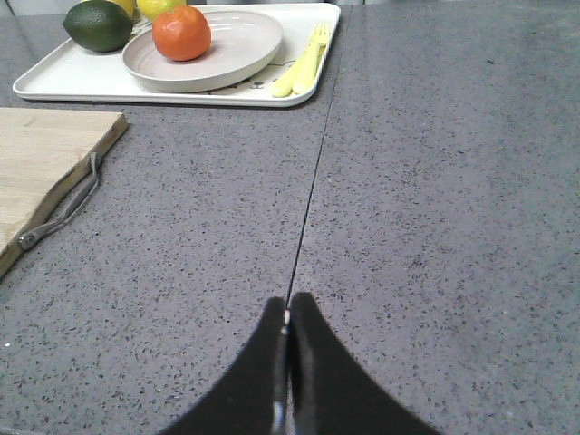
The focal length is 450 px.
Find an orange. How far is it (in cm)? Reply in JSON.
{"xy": [182, 32], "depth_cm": 53.0}
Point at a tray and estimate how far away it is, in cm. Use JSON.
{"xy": [71, 74], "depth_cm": 58.3}
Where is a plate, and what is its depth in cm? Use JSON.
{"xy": [246, 38], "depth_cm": 61.3}
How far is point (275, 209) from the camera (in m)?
0.363
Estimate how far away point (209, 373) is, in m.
0.267
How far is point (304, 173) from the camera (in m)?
0.393
